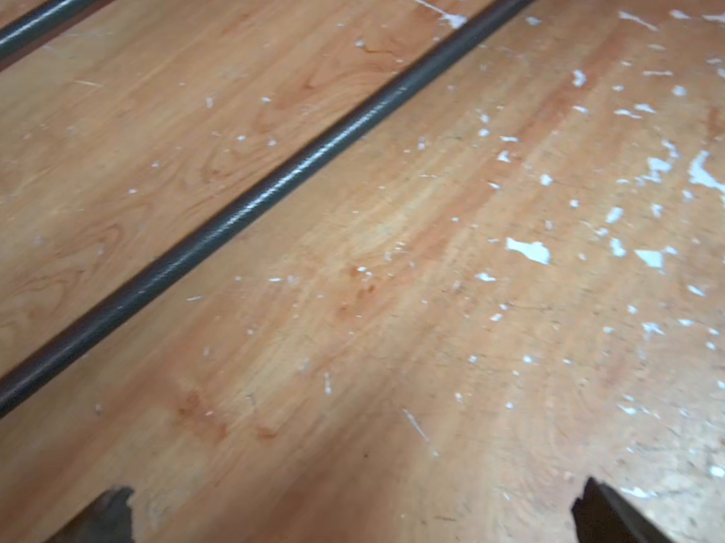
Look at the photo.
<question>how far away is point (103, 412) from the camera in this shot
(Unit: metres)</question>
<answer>0.188 m</answer>
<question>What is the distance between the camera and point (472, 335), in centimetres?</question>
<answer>19.6 cm</answer>
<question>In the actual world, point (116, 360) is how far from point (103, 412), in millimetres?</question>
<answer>22 mm</answer>
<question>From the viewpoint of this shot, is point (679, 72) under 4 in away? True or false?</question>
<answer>false</answer>
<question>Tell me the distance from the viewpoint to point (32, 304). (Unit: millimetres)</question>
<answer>206 mm</answer>
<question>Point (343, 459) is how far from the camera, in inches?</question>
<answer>7.1 in</answer>
